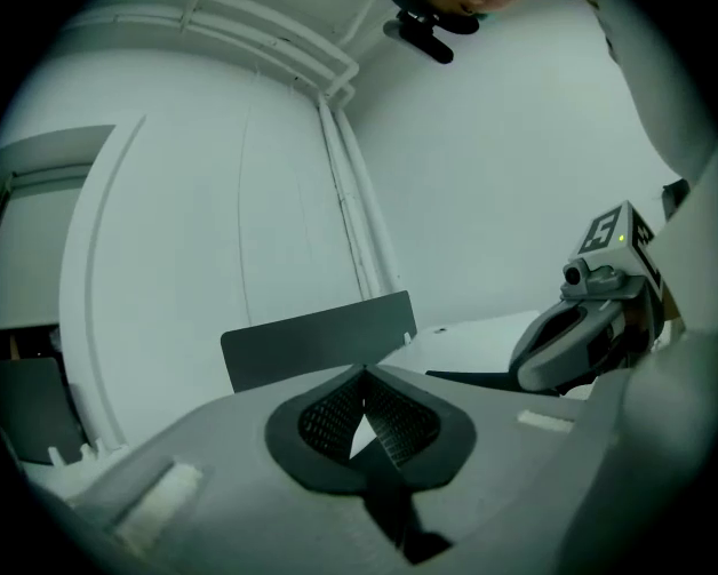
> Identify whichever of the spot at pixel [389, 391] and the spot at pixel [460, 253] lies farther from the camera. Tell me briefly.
It would be the spot at pixel [460, 253].
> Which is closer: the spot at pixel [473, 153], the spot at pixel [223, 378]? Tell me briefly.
The spot at pixel [223, 378], it seems.
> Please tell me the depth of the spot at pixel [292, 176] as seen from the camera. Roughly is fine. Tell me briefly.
0.70 m.
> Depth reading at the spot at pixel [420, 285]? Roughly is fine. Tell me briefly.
Its depth is about 1.07 m.
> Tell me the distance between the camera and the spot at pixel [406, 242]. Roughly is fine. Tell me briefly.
Roughly 1.11 m.
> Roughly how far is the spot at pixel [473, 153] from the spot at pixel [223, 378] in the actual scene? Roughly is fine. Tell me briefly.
I'd say 1.53 m.
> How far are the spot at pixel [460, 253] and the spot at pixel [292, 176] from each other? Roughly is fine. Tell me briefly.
0.97 m
